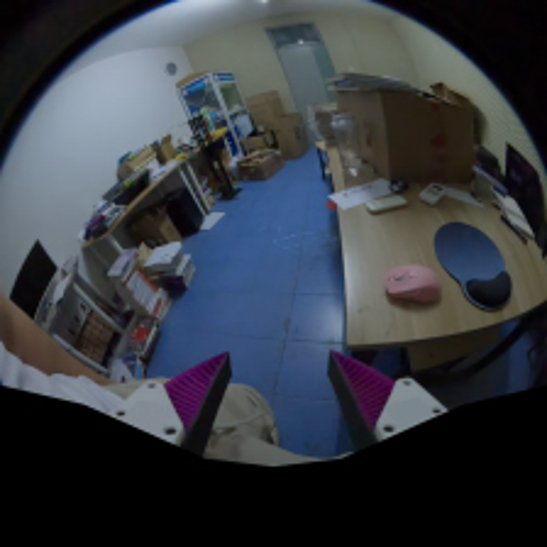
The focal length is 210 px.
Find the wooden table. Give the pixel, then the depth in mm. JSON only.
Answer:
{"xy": [391, 240], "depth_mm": 408}

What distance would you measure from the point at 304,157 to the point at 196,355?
2.964m

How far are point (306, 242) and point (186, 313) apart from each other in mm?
1024

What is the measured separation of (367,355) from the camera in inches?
13.48

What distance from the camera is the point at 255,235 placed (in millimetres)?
1818

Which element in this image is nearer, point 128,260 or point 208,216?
point 128,260

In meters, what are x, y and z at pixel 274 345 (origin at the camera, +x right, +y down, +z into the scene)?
(0.004, 0.393, 1.115)

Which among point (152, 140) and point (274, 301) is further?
point (152, 140)

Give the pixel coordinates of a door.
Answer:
[306,79]

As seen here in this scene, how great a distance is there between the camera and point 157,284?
1.600 m

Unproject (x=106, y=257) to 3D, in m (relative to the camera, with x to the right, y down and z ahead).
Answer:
(-1.559, -0.142, 1.519)

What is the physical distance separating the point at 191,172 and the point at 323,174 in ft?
4.866

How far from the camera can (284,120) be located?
248.9 centimetres

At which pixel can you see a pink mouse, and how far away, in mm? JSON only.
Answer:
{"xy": [411, 286], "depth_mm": 294}

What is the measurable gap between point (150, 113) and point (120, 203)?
177.6 cm

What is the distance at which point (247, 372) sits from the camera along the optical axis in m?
1.044

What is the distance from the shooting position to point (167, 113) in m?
2.175

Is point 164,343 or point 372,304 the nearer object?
point 372,304

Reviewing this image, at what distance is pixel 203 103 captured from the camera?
97.31 inches

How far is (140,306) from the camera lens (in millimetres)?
1284
